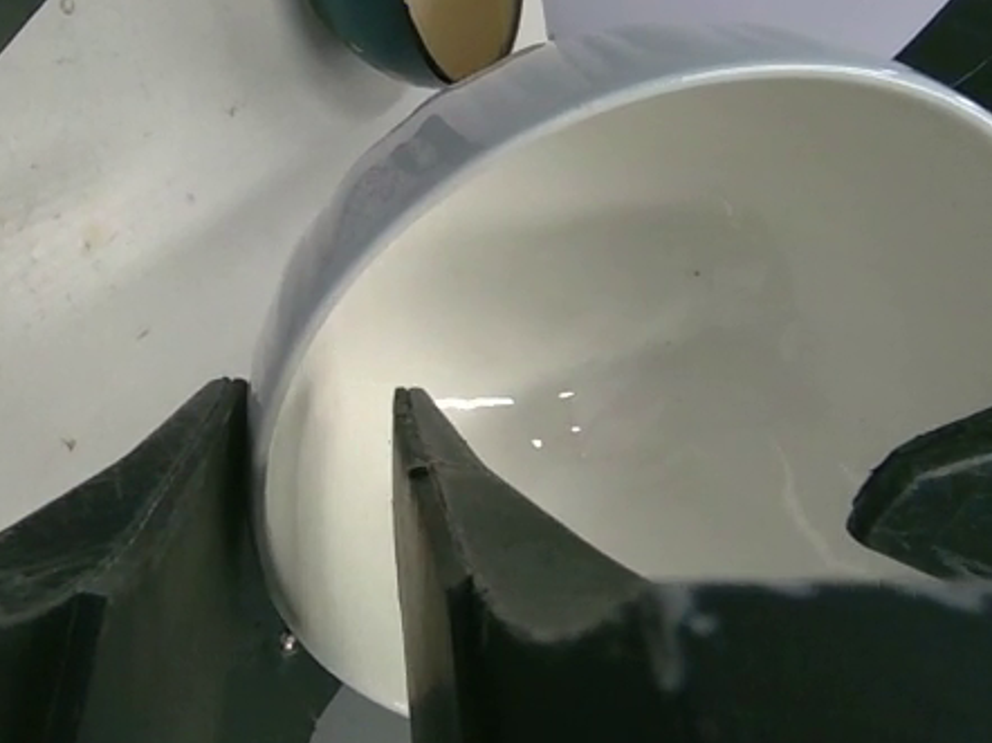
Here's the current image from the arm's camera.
Operator: Would you agree or disagree that, from the camera's view, the mug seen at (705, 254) is not on the gripper's left?
Robot: agree
Operator: If the camera swivels sideways, in which direction, right or left, does the mug get centred before it is lost?
Robot: right
